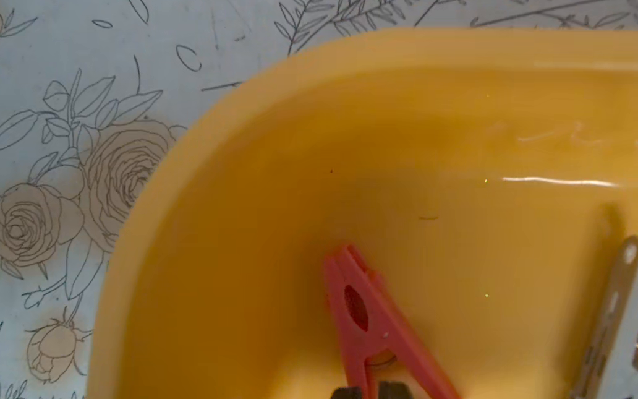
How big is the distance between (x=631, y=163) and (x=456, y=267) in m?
0.052

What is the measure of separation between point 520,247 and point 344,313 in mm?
50

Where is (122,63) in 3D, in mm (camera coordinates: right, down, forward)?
(-63, -42, 139)

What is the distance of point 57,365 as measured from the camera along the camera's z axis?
148 mm

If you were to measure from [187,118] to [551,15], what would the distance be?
112 millimetres

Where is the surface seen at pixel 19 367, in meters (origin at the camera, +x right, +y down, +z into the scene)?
(-0.096, 0.050, 0.151)

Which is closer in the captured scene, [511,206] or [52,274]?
[511,206]

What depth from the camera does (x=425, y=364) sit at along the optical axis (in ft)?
0.355

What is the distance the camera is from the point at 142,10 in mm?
137

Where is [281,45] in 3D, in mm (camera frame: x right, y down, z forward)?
(-11, -45, 127)

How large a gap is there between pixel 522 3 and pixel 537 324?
3.27 inches

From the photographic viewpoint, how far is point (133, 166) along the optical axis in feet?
0.457

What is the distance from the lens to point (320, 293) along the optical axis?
0.125 m

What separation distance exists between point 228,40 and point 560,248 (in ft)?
0.367

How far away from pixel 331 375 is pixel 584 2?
0.122 m

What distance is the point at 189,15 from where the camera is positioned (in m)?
0.133

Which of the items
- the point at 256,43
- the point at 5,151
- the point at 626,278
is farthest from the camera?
the point at 5,151

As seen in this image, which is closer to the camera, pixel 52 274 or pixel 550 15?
pixel 550 15

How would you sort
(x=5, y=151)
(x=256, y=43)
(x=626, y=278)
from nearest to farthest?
(x=626, y=278) < (x=256, y=43) < (x=5, y=151)

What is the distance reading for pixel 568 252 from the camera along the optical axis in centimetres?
10.6

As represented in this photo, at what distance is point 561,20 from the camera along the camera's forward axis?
0.351 feet

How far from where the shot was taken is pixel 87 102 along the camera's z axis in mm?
142

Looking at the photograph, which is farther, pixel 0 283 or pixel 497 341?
pixel 0 283
